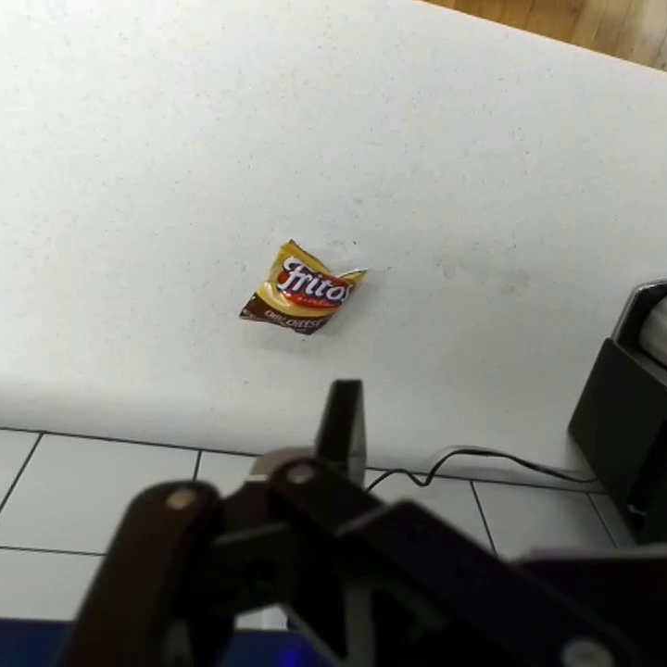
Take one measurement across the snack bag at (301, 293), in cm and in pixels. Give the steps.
True size ~ 9.2 cm
Edges: (269, 273), (333, 313)
Size in the image = sqrt((333 - 269)**2 + (313 - 273)**2) = 75 px
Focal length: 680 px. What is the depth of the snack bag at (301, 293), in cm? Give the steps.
Depth = focal length * true size / size in the image = 680 * 9.2 / 75 = 83.4 cm
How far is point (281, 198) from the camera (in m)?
0.80
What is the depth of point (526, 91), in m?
0.78
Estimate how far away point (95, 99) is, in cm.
72.3
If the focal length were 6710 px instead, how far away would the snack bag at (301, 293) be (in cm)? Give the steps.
Depth = focal length * true size / size in the image = 6710 * 9.2 / 75 = 823.1 cm
